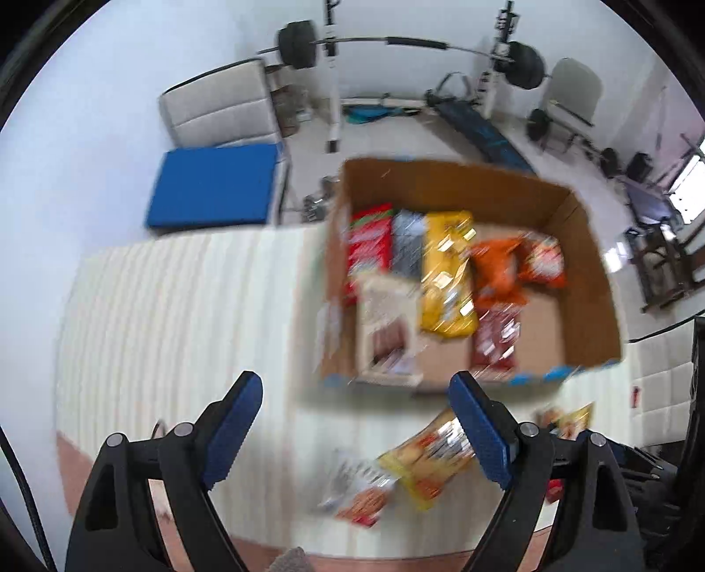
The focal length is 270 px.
1. Checking: how far is the pale carton at (388, 326) from my camera right now? Reply in plain English.
Somewhere near 28.4 cm.
2. Find the distance between the ribbed white mat at (176, 308) and the camera. Reply in plain English.
Looks like 36.8 cm.
3. Say the depth of the spot at pixel (395, 456). Reply in plain English.
I'd estimate 27.0 cm.
4. Which object lies further away from the lens, the spot at pixel (314, 268) or the spot at pixel (439, 131)? Reply in plain English.
Looks like the spot at pixel (439, 131).
5. Does the spot at pixel (390, 403) or the spot at pixel (506, 122) sit farther from the camera? Reply in plain English.
The spot at pixel (506, 122) is more distant.
